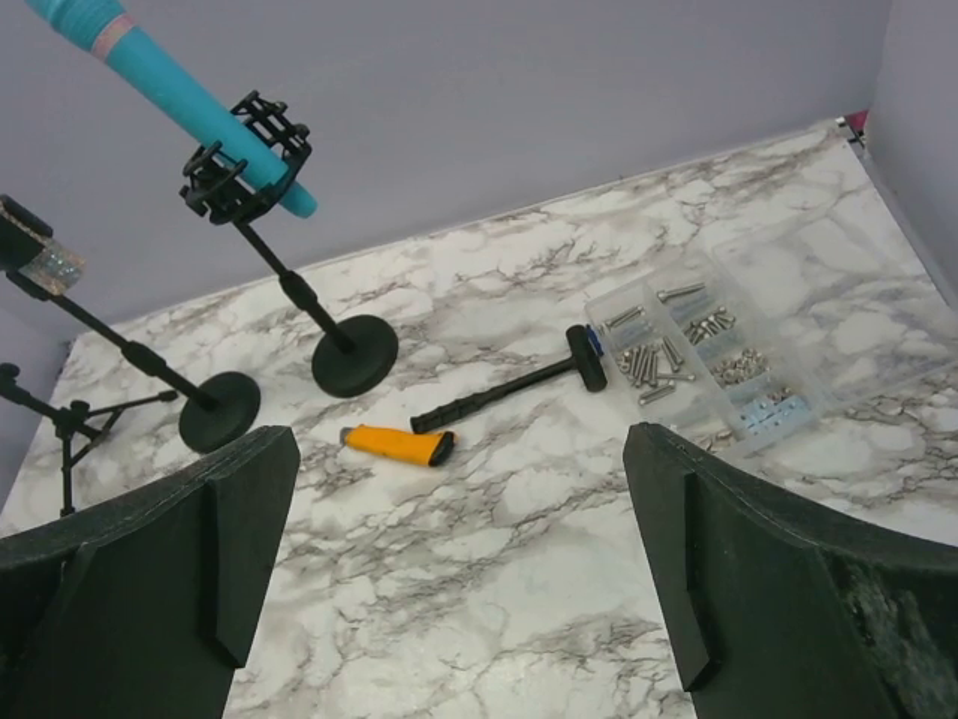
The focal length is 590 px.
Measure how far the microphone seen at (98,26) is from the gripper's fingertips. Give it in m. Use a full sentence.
Measured at the fingertips, my distance to the microphone seen at (98,26) is 0.415 meters.
